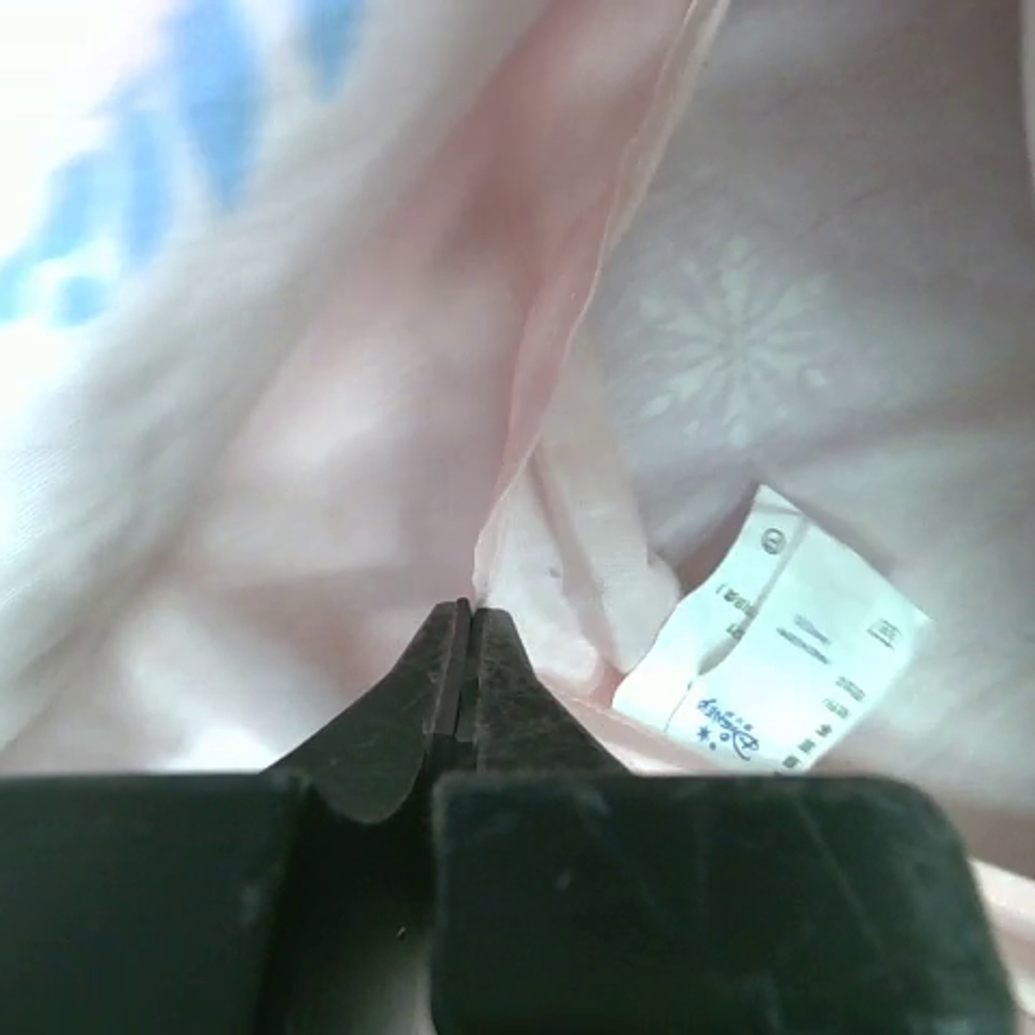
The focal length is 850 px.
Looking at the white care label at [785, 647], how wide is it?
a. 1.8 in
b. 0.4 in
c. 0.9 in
a.

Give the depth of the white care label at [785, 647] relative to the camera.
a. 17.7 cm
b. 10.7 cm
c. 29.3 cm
a.

